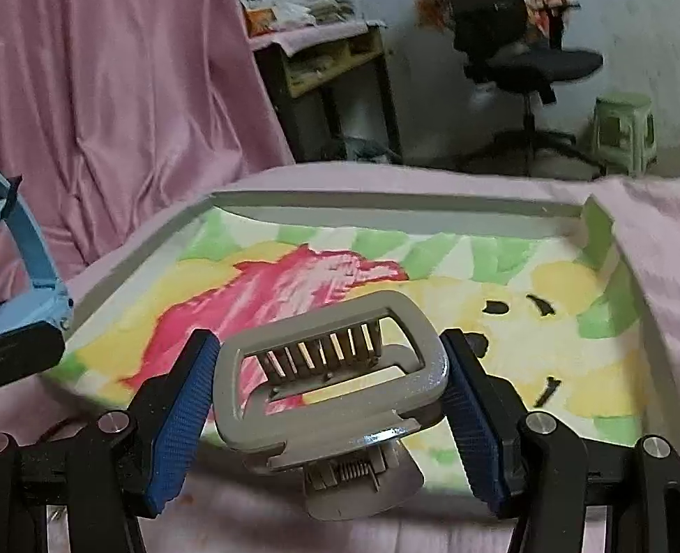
How far is the shallow grey tray at pixel (x=390, y=204) from me, looking through this camera?
About 357 millimeters.
Give me the range from the camera to the black office chair at pixel (x=501, y=37).
Looks like 1357 millimeters.
Range to the point at (x=502, y=311)?
Depth: 260 millimeters.
Give me the depth of the point at (x=319, y=149).
That's 1980 millimeters.
the depth at the point at (x=65, y=477)?
Looks like 61 millimeters.
Is the point at (x=598, y=344) more in the foreground than the point at (x=654, y=63)?
yes
Which is farther away in this picture, the point at (x=257, y=44) or the point at (x=474, y=315)?
The point at (x=257, y=44) is further away.
